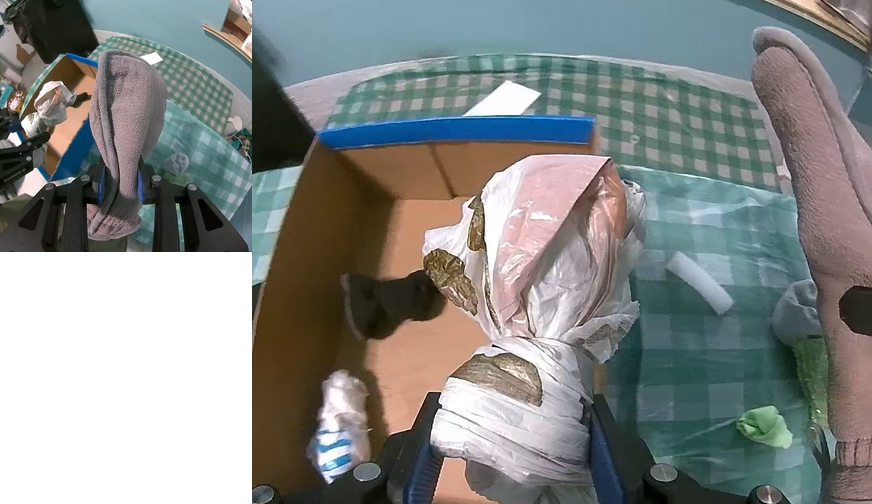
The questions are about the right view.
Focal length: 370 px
Which one's further back, the open cardboard box at pixel [288, 275] or the white card at pixel [503, 99]? Answer in a sentence.
=> That's the white card.
Depth reading at the small green wad at pixel [763, 426]? Tell me briefly.
=> Roughly 249 mm from the viewpoint.
how far away is the dark sock at pixel [389, 305] from the camera in this shot
Tell me briefly.
=> Approximately 264 mm.
If I'm looking through this camera, how far away is the white roll at pixel [698, 283]? Answer in a sentence.
=> It's roughly 309 mm from the lens.
Farther one, the green checked tablecloth at pixel [695, 383] or point [485, 435]? Answer in a sentence.
=> I'd go with the green checked tablecloth at pixel [695, 383].
What's the as-the-crow-flies distance from point [518, 325] to the small green wad at pixel [763, 426]? Tell me briefly.
=> 265 mm or so.
